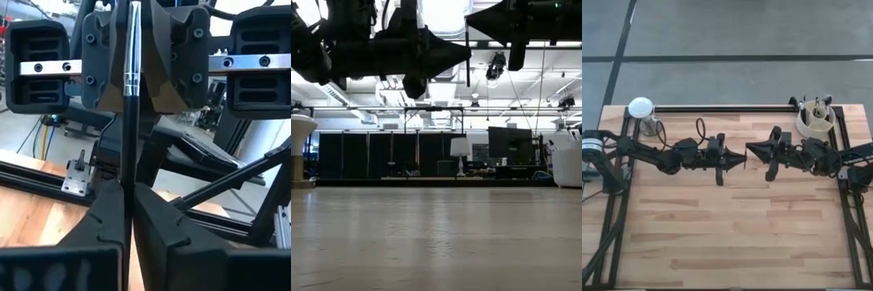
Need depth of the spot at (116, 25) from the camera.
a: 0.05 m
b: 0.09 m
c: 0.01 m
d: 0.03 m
b

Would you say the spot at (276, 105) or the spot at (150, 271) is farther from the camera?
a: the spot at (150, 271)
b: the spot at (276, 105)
b

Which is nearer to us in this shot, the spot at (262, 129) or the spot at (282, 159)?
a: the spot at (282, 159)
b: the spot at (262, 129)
a

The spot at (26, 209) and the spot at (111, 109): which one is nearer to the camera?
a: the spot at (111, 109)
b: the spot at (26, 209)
a

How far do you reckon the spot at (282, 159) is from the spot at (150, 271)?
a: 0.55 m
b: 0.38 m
a

